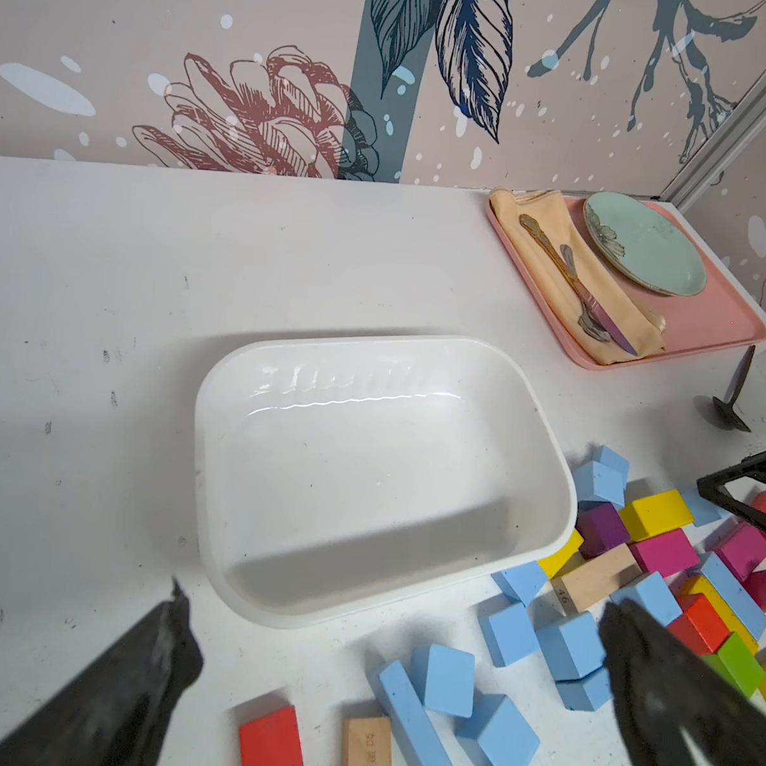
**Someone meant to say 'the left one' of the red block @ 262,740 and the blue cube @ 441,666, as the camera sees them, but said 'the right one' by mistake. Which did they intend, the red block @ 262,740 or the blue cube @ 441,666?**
the red block

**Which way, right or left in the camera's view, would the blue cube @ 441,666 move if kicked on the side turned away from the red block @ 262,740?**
left

